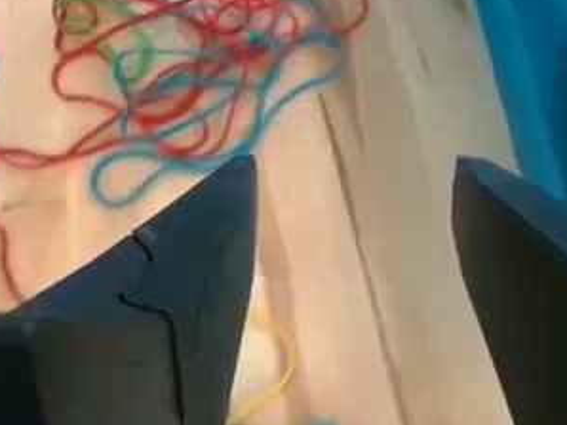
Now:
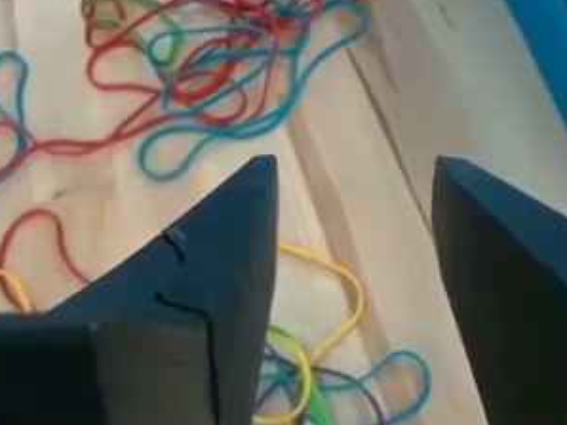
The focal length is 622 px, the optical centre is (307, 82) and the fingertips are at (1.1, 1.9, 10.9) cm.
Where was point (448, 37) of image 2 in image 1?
[425, 90]
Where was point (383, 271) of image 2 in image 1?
[318, 337]
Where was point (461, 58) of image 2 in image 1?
[433, 117]
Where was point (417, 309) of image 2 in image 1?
[346, 377]
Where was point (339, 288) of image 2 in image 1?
[271, 349]
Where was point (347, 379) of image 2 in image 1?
out of view
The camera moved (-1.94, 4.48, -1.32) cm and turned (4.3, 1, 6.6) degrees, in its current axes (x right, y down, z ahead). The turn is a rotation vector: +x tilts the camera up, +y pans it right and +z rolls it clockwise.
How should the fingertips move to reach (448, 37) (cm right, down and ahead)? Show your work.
Same point in image 1: (425, 90)
Lens distortion: small
Corrected for the turn = (425, 90) rotated by (-4.3, -1, -6.6) degrees = (417, 124)
Shift in y = 124 - 37 = 87 px
Pixels from centre = 124 - 82 = 42 px
Depth = (focal length × move down - pixels from centre × move ahead) / shift = (622 × 4.48 - 42 × (-1.32)) / 87 = (2786.56 - (-55.44)) / 87 = 2842 / 87 = 32.7 cm
Right of the camera = (x - centre x) × depth / focal length = (448 - 307) × 32.7 / 622 = 7.4 cm
Down from the camera = (y - centre y) × depth / focal length = (37 - 82) × 32.7 / 622 = -2.4 cm
From the fingertips = (right, down, depth) - fingertips = (7.4, -2.4, 32.7) - (1.1, 1.9, 10.9) = (6.3, -4.3, 21.8) cm
Would the fingertips close on that exact spot? no
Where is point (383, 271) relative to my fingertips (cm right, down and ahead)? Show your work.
Same point in image 1: (318, 337)
Lens distortion: small
Corrected for the turn = (318, 337) rotated by (-4.3, -1, -6.6) degrees = (340, 391)
Shift in y = 391 - 271 = 120 px
Pixels from centre = 391 - 82 = 309 px
Depth = (focal length × move down - pixels from centre × move ahead) / shift = (622 × 4.48 - 309 × (-1.32)) / 120 = (2786.56 - (-407.88)) / 120 = 3194.44 / 120 = 26.6 cm
Right of the camera = (x - centre x) × depth / focal length = (383 - 307) × 26.6 / 622 = 3.3 cm
Down from the camera = (y - centre y) × depth / focal length = (271 - 82) × 26.6 / 622 = 8.1 cm
From the fingertips = (right, down, depth) - fingertips = (3.3, 8.1, 26.6) - (1.1, 1.9, 10.9) = (2.2, 6.2, 15.7) cm
Would the fingertips close on that exact spot? no
